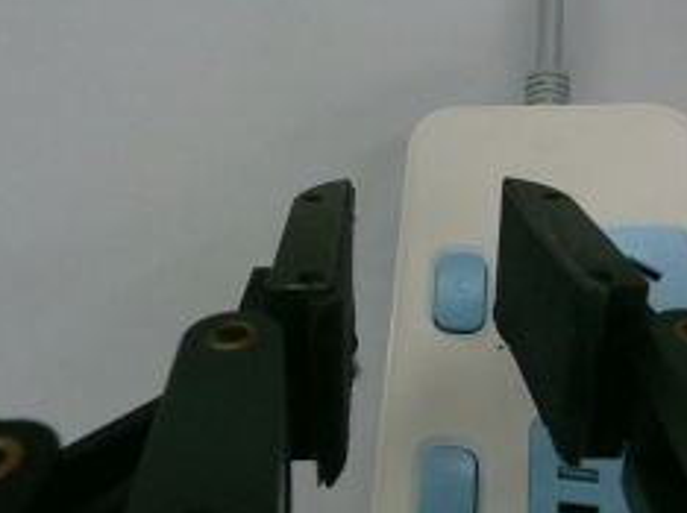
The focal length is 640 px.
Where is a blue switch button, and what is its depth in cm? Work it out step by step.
Pixel: (447, 461)
Opposite edges: (418, 492), (477, 492)
Size in the image = 477 − 418 = 59 px
Physical size ≈ 1.2 cm
Distance from the camera = focal length × physical size ÷ size in the image = 640 × 1.2 ÷ 59 = 13.0 cm
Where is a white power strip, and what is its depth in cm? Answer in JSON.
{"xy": [615, 153], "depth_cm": 15.2}
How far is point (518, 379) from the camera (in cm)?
13.4
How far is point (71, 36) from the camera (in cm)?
25.2
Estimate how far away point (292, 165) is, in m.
0.204
